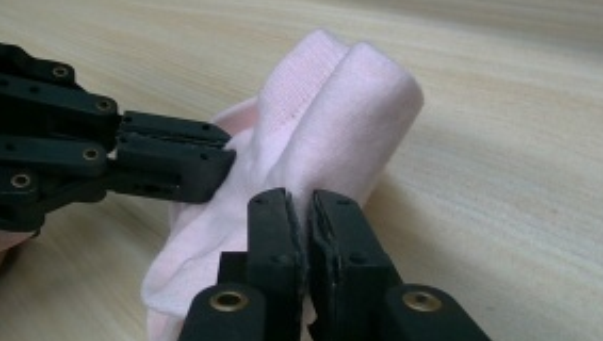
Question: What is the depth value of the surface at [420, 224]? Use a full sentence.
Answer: The camera sees the surface at [420, 224] at a depth of 5.9 in.

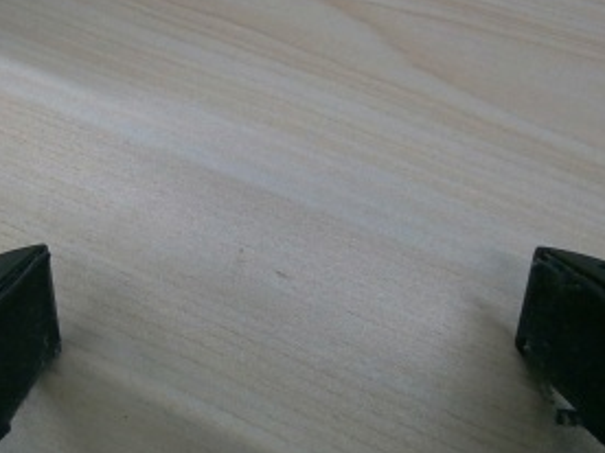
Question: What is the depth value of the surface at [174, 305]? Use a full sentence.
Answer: The camera sees the surface at [174, 305] at a depth of 3.9 in.

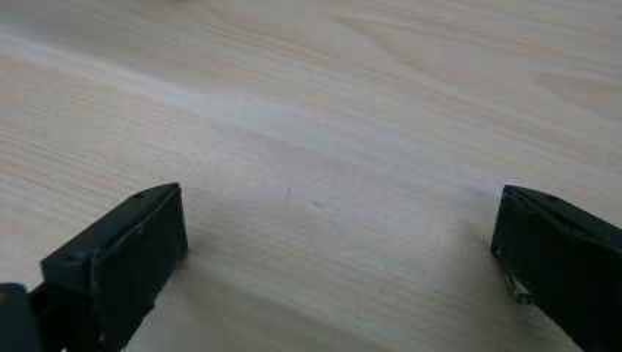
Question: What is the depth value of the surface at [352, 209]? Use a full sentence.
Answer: The camera sees the surface at [352, 209] at a depth of 4.1 in.

